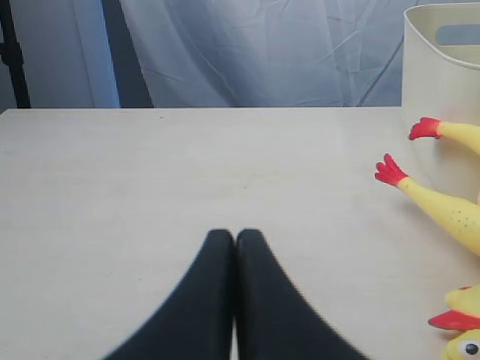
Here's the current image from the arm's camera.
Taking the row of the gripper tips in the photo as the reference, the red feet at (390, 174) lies above it.
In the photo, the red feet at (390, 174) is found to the right of the gripper.
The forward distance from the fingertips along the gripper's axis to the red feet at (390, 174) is 0.305 meters.
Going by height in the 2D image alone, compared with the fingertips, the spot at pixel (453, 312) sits lower.
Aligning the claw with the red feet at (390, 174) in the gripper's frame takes 0.143 meters to the right and 0.121 meters down.
